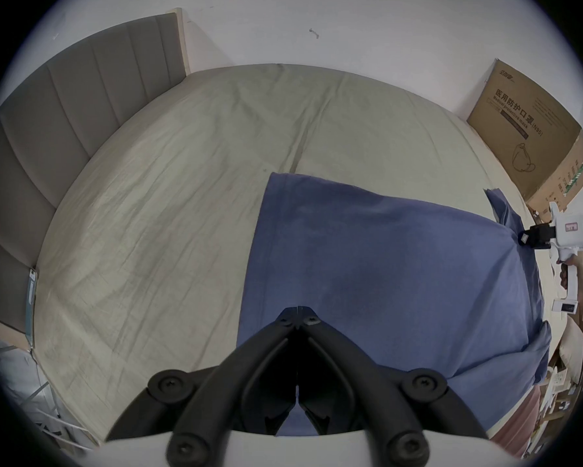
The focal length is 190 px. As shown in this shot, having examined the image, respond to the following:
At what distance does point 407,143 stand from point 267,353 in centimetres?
40.4

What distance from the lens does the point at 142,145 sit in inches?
10.39

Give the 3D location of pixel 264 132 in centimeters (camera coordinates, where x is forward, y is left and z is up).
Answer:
(27.0, 4.5, 16.3)

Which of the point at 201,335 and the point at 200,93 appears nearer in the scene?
the point at 201,335

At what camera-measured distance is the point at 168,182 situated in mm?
214

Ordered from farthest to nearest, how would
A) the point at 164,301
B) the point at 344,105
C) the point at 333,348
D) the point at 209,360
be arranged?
the point at 344,105
the point at 164,301
the point at 209,360
the point at 333,348

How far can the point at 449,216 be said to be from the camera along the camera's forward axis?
0.212 m

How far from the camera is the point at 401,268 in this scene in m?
0.171

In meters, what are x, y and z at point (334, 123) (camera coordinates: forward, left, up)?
(0.299, -0.079, 0.204)

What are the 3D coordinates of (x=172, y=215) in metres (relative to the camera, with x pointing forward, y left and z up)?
(0.189, 0.139, 0.021)

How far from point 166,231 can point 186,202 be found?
43 mm

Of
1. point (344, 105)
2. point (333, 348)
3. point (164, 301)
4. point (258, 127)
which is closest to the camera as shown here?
point (333, 348)

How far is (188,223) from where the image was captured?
0.185m

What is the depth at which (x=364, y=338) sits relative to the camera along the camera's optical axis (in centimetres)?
13.7

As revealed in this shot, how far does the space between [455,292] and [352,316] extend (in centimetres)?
14.2

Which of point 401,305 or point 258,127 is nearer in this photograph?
point 401,305

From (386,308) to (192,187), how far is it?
25.6 centimetres

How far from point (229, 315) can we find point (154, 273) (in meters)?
0.093

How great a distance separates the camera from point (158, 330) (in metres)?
0.129

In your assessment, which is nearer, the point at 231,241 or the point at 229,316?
the point at 229,316

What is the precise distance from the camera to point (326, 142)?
0.265 m

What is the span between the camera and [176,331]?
0.131 m

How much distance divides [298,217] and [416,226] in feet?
0.488
